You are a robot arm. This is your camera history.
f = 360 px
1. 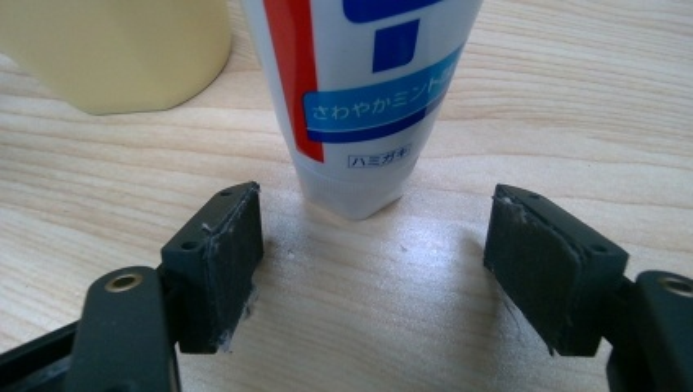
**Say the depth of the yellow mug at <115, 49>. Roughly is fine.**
approximately 10cm

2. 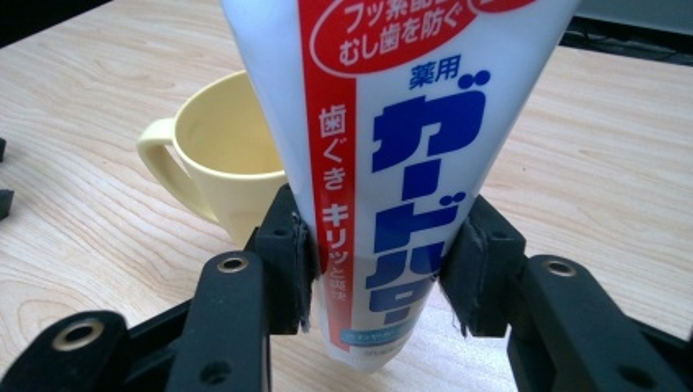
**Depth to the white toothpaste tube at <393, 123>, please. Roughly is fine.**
approximately 6cm

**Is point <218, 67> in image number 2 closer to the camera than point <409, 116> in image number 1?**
no

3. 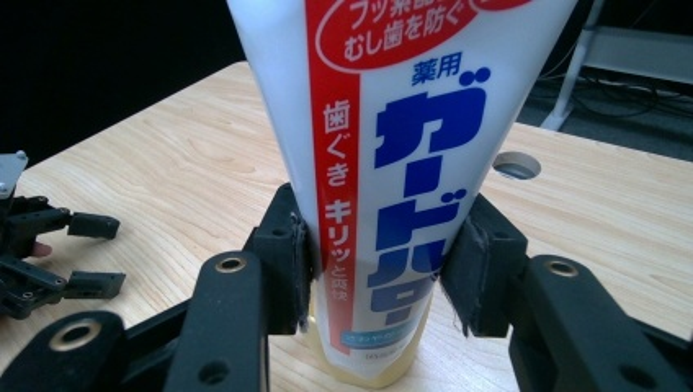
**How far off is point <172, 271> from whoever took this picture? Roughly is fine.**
approximately 33cm

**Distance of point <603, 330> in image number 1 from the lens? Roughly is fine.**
approximately 6cm

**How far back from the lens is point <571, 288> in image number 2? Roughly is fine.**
approximately 6cm

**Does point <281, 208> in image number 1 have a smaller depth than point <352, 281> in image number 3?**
no

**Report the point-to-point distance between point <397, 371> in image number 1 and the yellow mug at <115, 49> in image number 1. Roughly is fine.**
approximately 12cm

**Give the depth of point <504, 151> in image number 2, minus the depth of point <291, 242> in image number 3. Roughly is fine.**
21cm

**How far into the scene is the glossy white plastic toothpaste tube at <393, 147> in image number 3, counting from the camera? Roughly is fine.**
approximately 6cm

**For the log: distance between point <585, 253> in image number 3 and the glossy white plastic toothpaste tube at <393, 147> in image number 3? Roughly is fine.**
approximately 31cm

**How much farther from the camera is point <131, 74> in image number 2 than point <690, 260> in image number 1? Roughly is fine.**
29cm

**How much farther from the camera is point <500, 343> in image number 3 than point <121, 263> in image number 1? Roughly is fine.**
14cm

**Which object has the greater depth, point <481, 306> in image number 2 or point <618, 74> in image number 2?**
point <618, 74> in image number 2

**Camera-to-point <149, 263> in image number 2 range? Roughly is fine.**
approximately 23cm

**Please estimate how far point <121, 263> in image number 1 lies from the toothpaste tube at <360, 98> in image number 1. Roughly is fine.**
approximately 9cm

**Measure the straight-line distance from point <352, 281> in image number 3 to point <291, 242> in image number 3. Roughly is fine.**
approximately 2cm

